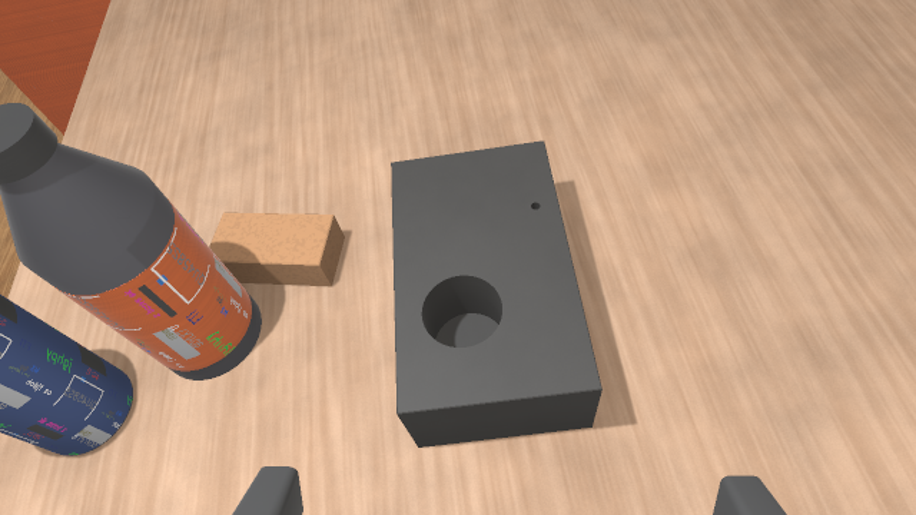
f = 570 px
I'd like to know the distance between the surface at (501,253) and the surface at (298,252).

0.131 m

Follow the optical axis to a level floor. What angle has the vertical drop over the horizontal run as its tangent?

56°

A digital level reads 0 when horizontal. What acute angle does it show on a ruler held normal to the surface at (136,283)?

0°

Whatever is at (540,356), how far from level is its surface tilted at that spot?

0°

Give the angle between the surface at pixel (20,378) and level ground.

90°

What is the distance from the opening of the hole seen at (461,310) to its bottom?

0.042 m

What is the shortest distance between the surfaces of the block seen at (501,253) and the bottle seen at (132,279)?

0.095 m

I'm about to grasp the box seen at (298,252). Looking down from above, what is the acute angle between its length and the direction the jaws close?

5°

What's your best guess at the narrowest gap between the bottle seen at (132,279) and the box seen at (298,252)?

0.004 m

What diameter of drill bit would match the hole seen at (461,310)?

0.040 m

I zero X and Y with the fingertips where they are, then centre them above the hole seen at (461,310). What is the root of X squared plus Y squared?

0.106 m

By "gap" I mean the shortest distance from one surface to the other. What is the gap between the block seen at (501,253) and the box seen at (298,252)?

0.044 m

